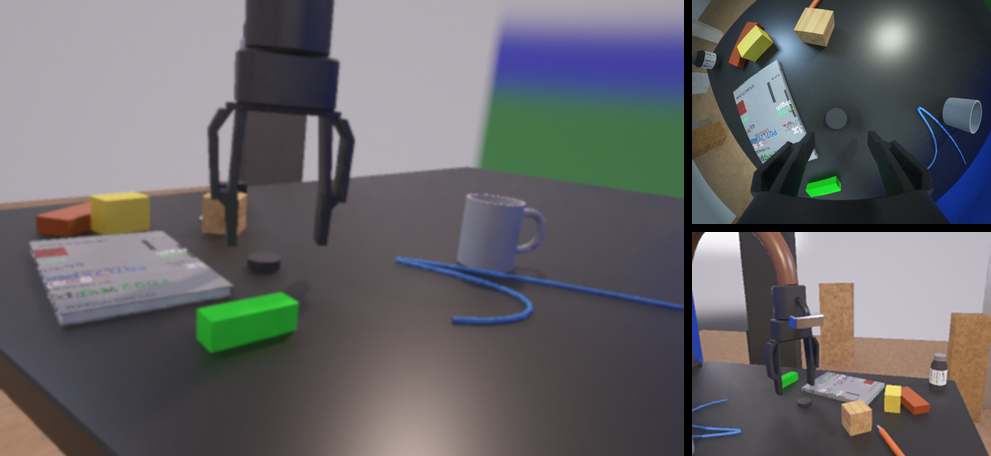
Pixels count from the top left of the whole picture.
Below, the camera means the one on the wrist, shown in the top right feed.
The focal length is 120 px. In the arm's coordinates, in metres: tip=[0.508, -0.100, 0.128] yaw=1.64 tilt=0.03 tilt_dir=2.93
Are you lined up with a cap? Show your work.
Cap: pixel (836, 118)
Where the gripper would land: (841, 131)
Offset right in the image: about -0.007 m
Offset up in the image: about 0.027 m
Image right, in the arm's axes = (cos(yaw), sin(yaw)) = (cos(1.64), sin(1.64)) = (-0.069, 0.998)
Image up, in the arm's axes = (-sin(yaw), cos(yaw)) = (-0.998, -0.069)
Move = offset right * image right + offset up * image up = -0.007 * (-0.069, 0.998) + 0.027 * (-0.998, -0.069) = (-0.026, -0.009) m
Goal = tip + move = (0.508, -0.100) + (-0.026, -0.009) = (0.482, -0.109) m
Distance to move = sqrt((-0.026)^2 + (-0.009)^2) = 0.028 m
Lined up (within 0.02 m)? 0.028 >= 0.02, so no
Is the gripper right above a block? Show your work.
Block: pixel (824, 187)
Where the gripper would land: (841, 131)
Offset right in the image: about -0.035 m
Offset up in the image: about -0.108 m
Image right, in the arm's axes = (cos(yaw), sin(yaw)) = (cos(1.64), sin(1.64)) = (-0.069, 0.998)
Image up, in the arm's axes = (-sin(yaw), cos(yaw)) = (-0.998, -0.069)
Move = offset right * image right + offset up * image up = -0.035 * (-0.069, 0.998) + (-0.108) * (-0.998, -0.069) = (0.110, -0.027) m
Goal = tip + move = (0.508, -0.100) + (0.110, -0.027) = (0.618, -0.127) m
Distance to move = sqrt(0.110^2 + (-0.027)^2) = 0.113 m
Lined up (within 0.02 m)? 0.113 >= 0.02, so no
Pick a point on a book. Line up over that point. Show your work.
Book: pixel (769, 112)
Where the gripper would land: (841, 131)
Offset right in the image: about -0.128 m
Offset up in the image: about 0.037 m
Image right, in the arm's axes = (cos(yaw), sin(yaw)) = (cos(1.64), sin(1.64)) = (-0.069, 0.998)
Image up, in the arm's axes = (-sin(yaw), cos(yaw)) = (-0.998, -0.069)
Move = offset right * image right + offset up * image up = -0.128 * (-0.069, 0.998) + 0.037 * (-0.998, -0.069) = (-0.028, -0.130) m
Goal = tip + move = (0.508, -0.100) + (-0.028, -0.130) = (0.480, -0.230) m
Distance to move = sqrt((-0.028)^2 + (-0.130)^2) = 0.133 m
Lined up already (within 0.02 m)? 0.133 >= 0.02, so no
